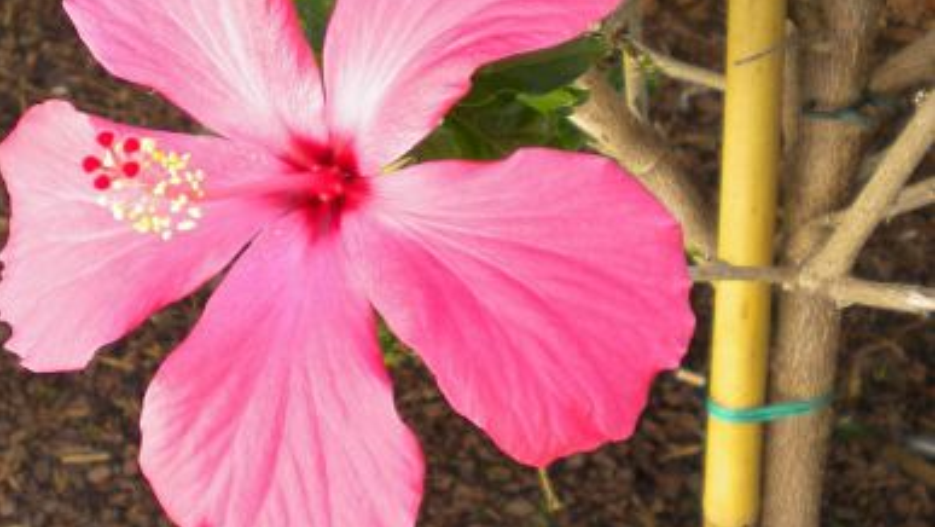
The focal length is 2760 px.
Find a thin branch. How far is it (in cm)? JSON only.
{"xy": [646, 158], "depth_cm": 72.6}
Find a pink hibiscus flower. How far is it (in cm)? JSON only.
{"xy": [332, 199], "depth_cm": 52.9}
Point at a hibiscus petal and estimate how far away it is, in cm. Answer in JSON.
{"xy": [286, 421], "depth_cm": 50.9}
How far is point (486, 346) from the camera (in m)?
0.489
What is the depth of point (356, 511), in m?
0.500
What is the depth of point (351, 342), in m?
0.506
